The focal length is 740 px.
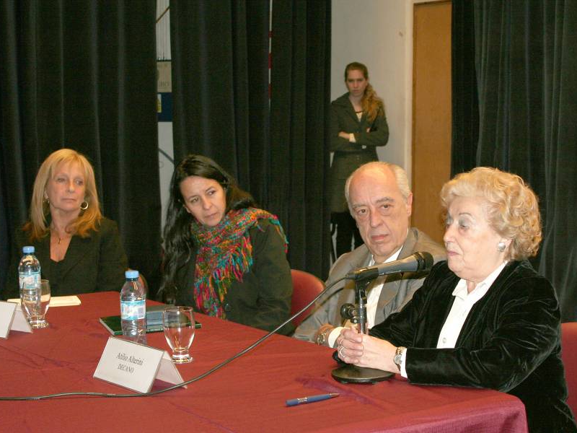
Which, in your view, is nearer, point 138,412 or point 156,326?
point 138,412

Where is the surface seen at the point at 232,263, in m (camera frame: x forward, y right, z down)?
(3.02, -0.23, 0.19)

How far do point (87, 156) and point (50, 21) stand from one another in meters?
0.83

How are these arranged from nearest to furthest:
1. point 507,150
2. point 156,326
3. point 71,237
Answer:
point 156,326, point 71,237, point 507,150

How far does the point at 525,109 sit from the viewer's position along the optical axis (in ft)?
16.5

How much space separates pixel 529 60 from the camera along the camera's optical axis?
499cm

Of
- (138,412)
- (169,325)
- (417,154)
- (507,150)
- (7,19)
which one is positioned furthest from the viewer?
(417,154)

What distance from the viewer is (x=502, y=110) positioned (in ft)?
17.0

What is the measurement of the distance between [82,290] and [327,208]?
3077 mm

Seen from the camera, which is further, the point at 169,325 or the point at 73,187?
the point at 73,187

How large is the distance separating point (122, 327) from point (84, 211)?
1393 millimetres

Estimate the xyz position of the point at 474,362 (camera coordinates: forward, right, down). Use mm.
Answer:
(1677, 419, 330)

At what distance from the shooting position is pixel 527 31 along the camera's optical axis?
497 centimetres

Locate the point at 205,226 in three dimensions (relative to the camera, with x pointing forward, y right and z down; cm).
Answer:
(319, -35, 4)

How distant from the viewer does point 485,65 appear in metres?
5.23

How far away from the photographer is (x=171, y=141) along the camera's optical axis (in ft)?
17.8

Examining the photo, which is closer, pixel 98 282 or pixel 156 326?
pixel 156 326

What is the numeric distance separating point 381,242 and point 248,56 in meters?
3.33

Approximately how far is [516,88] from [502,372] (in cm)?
374

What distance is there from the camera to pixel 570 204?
474cm

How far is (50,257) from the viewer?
11.3ft

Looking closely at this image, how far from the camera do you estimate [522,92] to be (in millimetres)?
5030

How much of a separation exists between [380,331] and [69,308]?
1268mm
